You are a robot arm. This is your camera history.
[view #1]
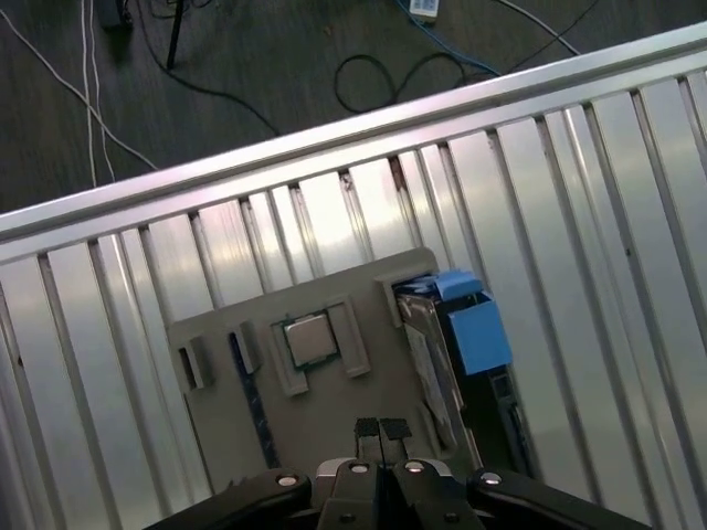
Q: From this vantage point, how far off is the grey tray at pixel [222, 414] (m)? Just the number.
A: 0.325
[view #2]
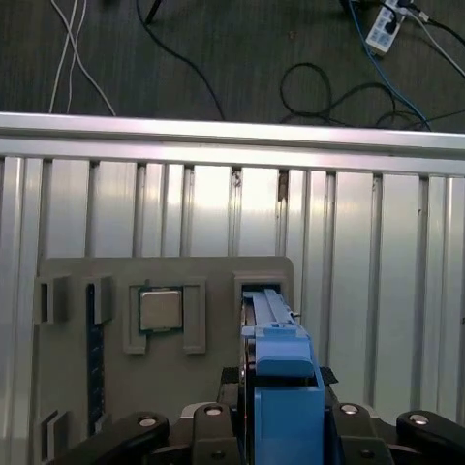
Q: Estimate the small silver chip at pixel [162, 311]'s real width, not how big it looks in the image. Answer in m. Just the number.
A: 0.032
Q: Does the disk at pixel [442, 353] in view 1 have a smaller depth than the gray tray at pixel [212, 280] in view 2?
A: yep
